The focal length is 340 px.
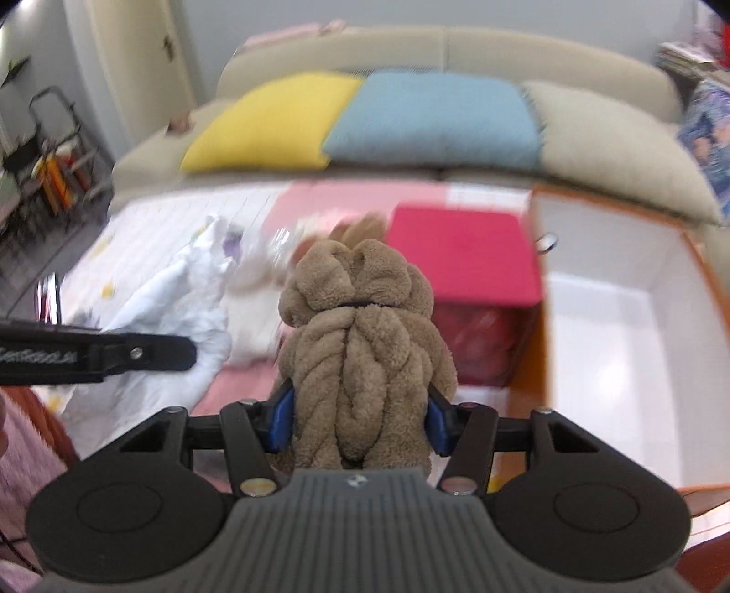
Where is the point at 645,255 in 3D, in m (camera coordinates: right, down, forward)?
(0.345, -0.062, 0.302)

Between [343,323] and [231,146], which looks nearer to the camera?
[343,323]

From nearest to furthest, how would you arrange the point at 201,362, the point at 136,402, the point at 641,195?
the point at 136,402 → the point at 201,362 → the point at 641,195

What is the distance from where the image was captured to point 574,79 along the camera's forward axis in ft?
2.738

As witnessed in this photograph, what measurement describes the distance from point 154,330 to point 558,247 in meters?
0.399

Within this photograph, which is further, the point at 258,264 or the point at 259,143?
the point at 259,143

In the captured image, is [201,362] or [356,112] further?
[356,112]

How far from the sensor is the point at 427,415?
0.368 feet

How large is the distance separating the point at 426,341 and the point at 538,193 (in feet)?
0.879

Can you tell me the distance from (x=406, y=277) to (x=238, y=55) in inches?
65.14

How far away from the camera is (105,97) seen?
1543 mm

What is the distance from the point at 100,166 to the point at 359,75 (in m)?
2.167

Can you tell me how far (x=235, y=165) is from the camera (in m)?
0.720

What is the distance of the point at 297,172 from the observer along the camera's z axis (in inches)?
26.80

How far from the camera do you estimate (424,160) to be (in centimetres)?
59.6

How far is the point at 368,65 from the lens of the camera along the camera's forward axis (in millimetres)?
1039

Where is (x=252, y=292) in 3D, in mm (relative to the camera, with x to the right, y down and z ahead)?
(-123, -17, 377)

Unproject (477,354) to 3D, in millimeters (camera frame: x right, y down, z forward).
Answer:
(97, 39, 271)

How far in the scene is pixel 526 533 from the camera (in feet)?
0.138

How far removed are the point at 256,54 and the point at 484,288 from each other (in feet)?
4.986

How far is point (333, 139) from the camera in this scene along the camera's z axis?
2.011ft

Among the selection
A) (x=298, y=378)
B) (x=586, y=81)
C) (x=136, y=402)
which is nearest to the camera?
(x=298, y=378)

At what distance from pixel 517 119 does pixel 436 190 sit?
0.246 m
